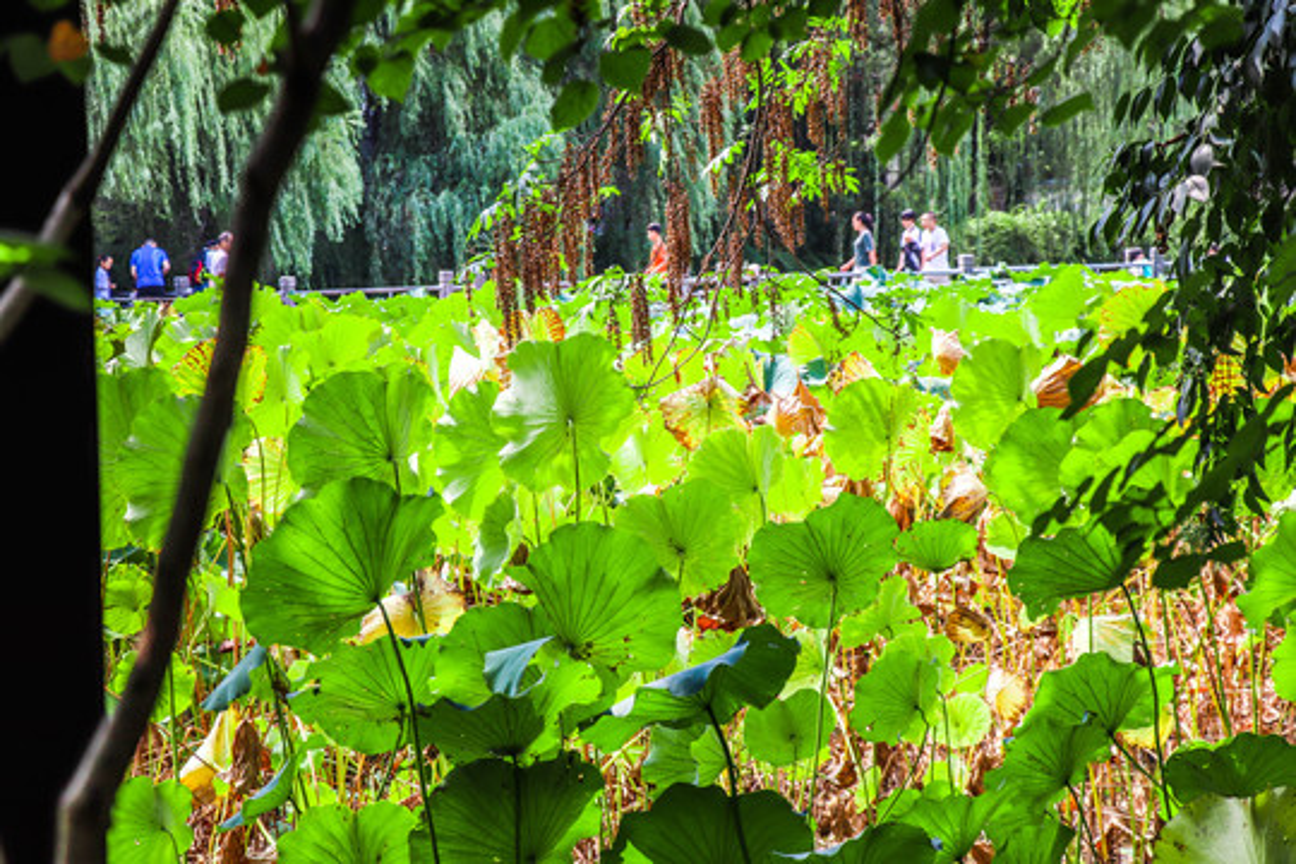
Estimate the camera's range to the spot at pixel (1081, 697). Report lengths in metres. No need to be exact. 4.44m
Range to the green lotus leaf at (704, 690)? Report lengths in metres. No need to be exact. 4.05m
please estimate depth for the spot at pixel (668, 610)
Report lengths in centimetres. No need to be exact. 416cm
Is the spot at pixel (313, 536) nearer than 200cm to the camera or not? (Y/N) N
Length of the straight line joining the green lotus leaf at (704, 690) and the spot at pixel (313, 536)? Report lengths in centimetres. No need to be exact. 84cm
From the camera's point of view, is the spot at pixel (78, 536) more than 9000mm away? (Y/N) N
